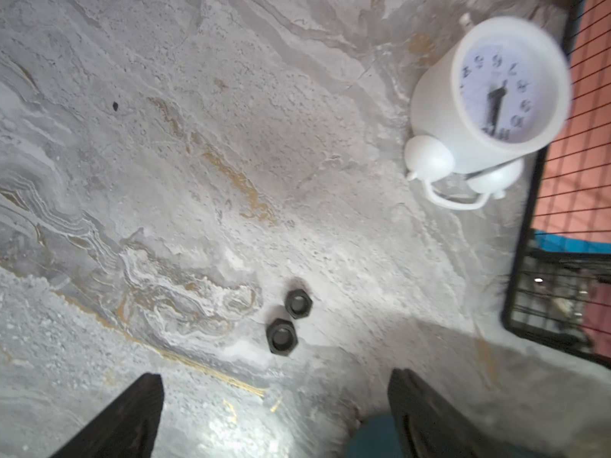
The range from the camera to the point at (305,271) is 7.5 inches.
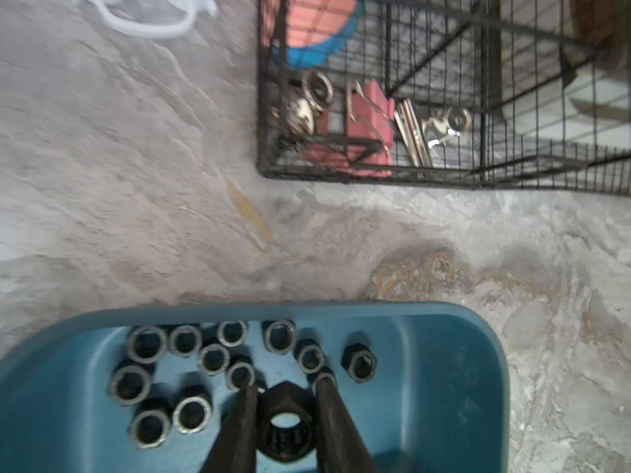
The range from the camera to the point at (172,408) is 5.8 inches.
